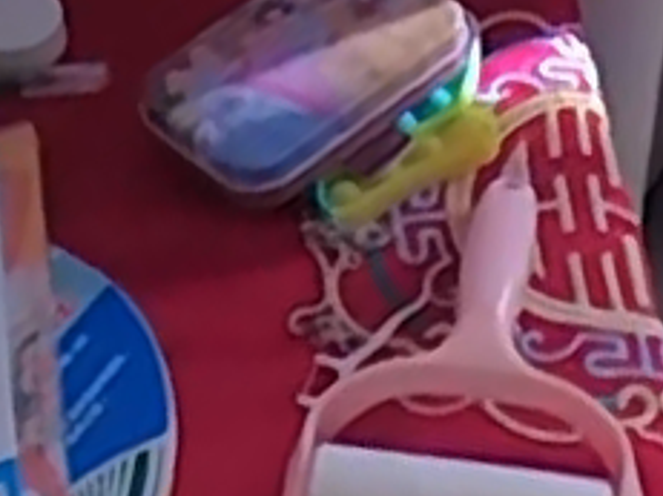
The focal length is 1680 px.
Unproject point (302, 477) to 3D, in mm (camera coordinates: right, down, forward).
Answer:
(-10, 80, 584)

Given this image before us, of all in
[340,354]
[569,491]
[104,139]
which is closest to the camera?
[569,491]

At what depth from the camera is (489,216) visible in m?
0.663

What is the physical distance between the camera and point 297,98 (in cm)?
68.9

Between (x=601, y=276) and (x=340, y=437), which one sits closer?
(x=340, y=437)

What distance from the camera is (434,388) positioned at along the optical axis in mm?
599

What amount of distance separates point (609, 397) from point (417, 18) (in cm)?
17.7

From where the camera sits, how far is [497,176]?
2.302 ft

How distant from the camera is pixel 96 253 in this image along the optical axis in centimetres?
69.0

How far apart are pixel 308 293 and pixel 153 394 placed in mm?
78

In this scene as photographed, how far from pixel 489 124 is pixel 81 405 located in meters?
0.214

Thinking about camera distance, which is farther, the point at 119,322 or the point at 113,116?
the point at 113,116

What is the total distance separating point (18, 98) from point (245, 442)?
0.214 metres

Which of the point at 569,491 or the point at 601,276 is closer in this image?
the point at 569,491

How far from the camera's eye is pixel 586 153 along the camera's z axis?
722mm

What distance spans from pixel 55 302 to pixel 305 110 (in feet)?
0.417

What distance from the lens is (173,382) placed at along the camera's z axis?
646mm

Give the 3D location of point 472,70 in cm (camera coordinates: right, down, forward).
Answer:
(6.1, -7.7, 73.3)

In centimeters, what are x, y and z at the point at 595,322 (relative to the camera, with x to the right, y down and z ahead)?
(10.2, 2.9, 65.7)

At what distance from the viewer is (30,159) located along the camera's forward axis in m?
0.713

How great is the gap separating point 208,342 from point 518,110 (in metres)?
0.173

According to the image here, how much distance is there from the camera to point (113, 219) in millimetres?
704

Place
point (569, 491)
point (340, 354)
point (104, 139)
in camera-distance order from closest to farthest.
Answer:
point (569, 491), point (340, 354), point (104, 139)
